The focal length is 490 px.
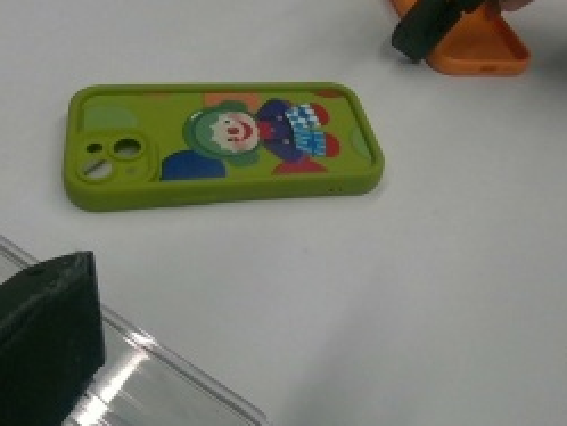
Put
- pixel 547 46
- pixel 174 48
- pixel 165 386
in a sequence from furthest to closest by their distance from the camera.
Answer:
pixel 547 46
pixel 174 48
pixel 165 386

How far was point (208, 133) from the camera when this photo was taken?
0.245m

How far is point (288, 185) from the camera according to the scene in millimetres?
232

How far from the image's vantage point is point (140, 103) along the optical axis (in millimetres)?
254

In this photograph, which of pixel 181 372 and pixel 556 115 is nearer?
pixel 181 372

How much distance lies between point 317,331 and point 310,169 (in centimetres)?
8.1

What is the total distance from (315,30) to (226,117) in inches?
5.06

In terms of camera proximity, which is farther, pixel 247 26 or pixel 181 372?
pixel 247 26

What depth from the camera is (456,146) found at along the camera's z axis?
0.923 ft

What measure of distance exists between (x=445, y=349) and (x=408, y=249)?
50mm

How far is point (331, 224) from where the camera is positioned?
0.758 ft

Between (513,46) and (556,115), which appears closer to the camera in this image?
(556,115)

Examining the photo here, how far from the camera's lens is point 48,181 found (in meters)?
0.227

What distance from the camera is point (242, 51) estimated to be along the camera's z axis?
1.040 feet

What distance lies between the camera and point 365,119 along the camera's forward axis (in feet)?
0.871

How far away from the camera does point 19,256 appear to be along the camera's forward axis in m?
0.198

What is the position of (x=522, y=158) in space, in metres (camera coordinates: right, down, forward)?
(0.139, -0.032, 0.283)

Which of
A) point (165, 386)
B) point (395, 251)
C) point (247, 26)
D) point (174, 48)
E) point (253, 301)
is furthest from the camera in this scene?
point (247, 26)

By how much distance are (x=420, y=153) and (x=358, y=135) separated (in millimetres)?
40

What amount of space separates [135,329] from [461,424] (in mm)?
126

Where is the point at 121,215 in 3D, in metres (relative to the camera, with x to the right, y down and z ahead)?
(-0.071, 0.001, 0.219)

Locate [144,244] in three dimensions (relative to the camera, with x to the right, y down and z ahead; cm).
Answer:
(-5.9, 1.4, 21.0)

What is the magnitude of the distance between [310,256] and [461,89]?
177 millimetres
